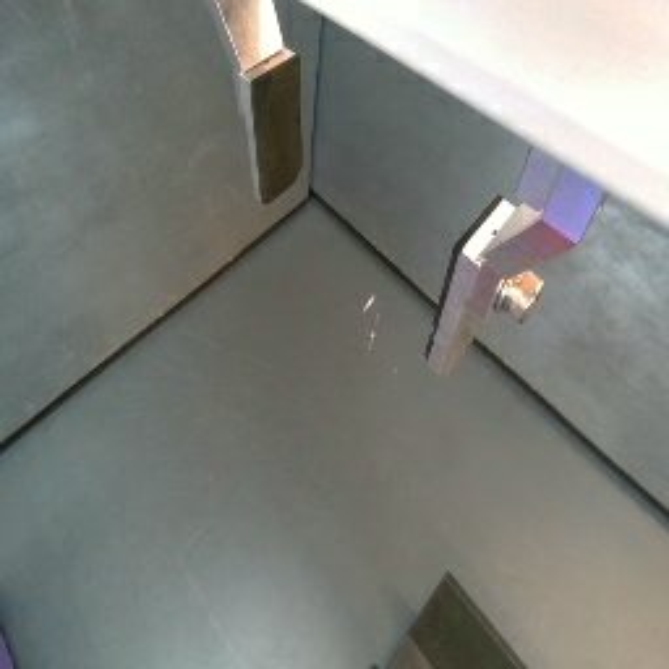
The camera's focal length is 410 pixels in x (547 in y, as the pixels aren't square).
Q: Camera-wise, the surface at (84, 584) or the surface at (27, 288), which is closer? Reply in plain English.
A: The surface at (84, 584) is closer.
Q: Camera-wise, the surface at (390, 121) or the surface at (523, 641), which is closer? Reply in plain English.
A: The surface at (523, 641) is closer.
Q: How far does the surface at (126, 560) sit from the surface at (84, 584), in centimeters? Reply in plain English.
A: Approximately 2.7 centimeters.
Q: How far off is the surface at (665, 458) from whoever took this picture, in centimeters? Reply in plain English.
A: The depth is 28.2 centimeters.
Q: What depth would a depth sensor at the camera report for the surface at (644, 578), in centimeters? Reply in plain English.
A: 26.9 centimeters from the camera.
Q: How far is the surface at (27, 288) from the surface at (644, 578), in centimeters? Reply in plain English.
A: About 46.2 centimeters.
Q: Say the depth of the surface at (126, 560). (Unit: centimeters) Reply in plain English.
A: Roughly 27.2 centimeters from the viewpoint.
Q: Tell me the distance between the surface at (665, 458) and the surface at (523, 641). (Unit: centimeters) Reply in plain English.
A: Straight line: 14.1 centimeters.
